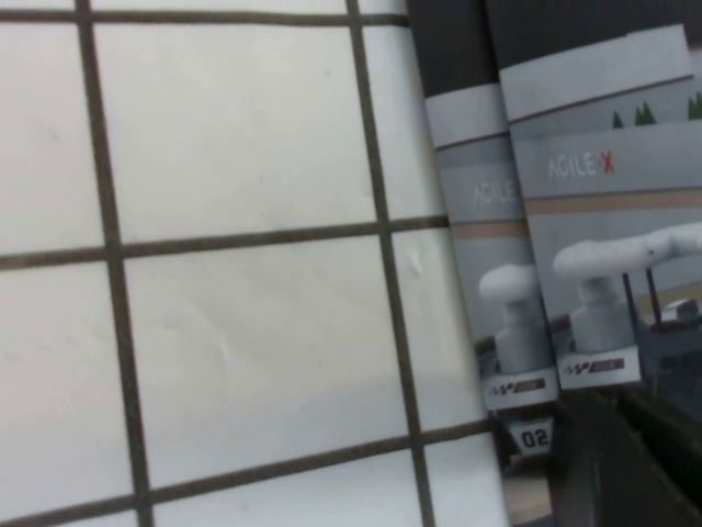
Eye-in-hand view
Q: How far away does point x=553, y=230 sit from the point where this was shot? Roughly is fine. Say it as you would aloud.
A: One hundred thirty-nine millimetres
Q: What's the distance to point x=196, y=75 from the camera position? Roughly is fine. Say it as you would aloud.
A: One hundred forty millimetres
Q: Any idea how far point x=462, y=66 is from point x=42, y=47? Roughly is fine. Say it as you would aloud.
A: Eighty-six millimetres
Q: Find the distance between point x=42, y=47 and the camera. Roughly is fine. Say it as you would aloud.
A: One hundred thirty millimetres
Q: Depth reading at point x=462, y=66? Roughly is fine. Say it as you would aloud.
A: One hundred forty-six millimetres
